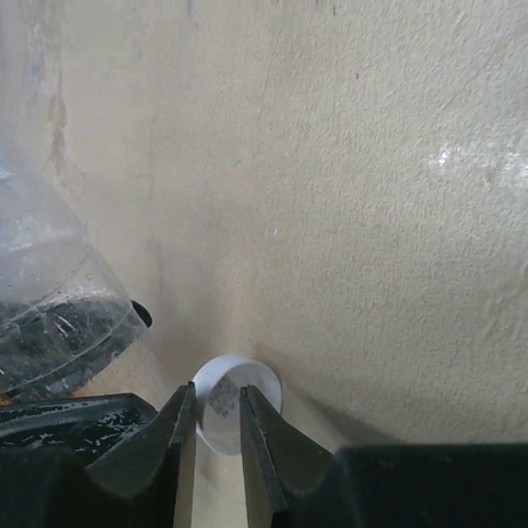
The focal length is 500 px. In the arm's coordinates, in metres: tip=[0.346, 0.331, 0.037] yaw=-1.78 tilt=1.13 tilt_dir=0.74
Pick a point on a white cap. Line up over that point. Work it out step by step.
White cap: at (229, 373)
Where the gripper would land: (287, 384)
Error right in the image ≈ -0.006 m
Error up in the image ≈ 0.006 m
Image right, in the arm's axes = (cos(yaw), sin(yaw)) = (cos(-1.78), sin(-1.78)) = (-0.208, -0.978)
Image up, in the arm's axes = (-sin(yaw), cos(yaw)) = (0.978, -0.208)
Move = error right × image right + error up × image up = -0.006 × (-0.208, -0.978) + 0.006 × (0.978, -0.208) = (0.007, 0.005) m
New position = tip + move = (0.346, 0.331) + (0.007, 0.005) = (0.353, 0.336) m
Length of the move = √(0.007² + 0.005²) = 0.009 m
Lined up before moving (within 0.02 m)? 0.009 < 0.02, so yes
